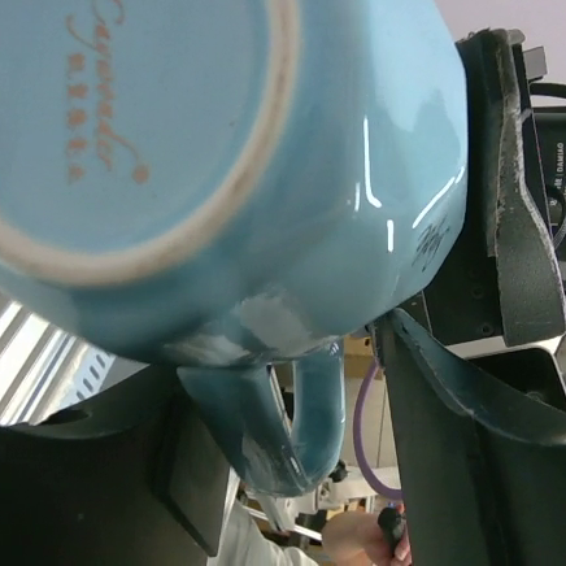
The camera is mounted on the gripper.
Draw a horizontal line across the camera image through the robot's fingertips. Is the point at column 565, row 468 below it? yes
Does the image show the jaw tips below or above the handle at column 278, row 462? above
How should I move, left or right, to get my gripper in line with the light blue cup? left
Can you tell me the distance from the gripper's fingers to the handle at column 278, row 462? 5.7 centimeters
